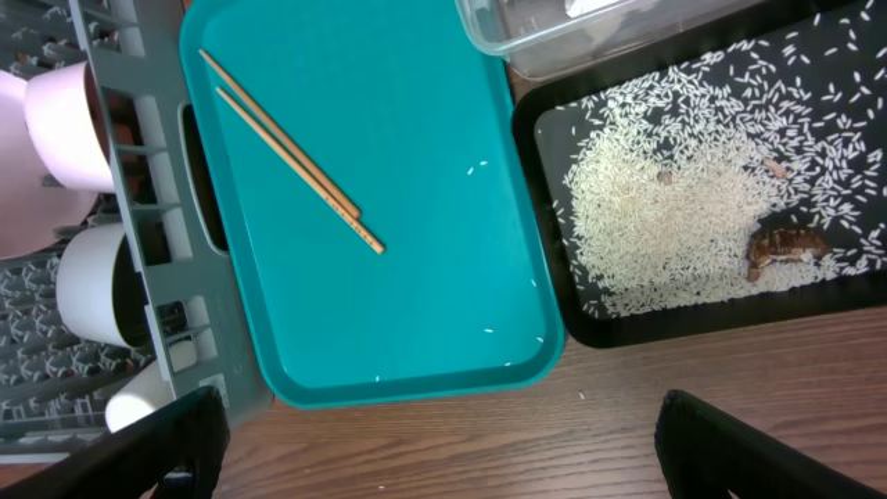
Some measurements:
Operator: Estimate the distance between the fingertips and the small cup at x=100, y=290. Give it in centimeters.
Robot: 37 centimeters
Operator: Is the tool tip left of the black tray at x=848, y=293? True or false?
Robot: true
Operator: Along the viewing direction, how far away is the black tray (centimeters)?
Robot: 28 centimeters
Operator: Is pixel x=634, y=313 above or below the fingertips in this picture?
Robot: above
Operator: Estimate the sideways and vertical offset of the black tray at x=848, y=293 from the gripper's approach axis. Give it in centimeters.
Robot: 25 centimeters to the right, 7 centimeters down
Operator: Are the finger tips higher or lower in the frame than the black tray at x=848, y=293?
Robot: lower
